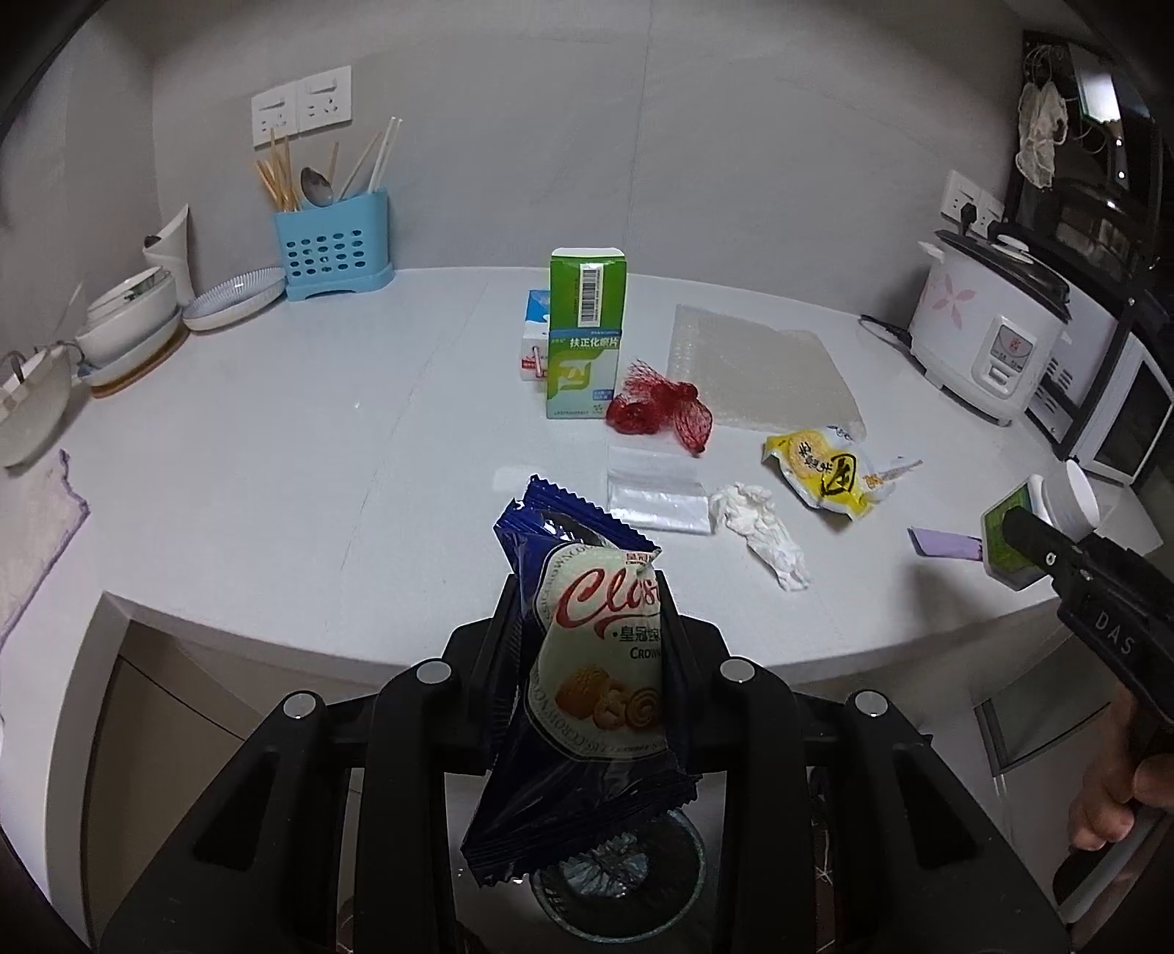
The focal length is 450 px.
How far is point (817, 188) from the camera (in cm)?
47.4
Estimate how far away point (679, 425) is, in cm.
31.1
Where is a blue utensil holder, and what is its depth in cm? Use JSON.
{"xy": [336, 246], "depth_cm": 45.7}
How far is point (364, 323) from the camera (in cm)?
43.6
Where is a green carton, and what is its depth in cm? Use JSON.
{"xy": [588, 279], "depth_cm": 25.3}
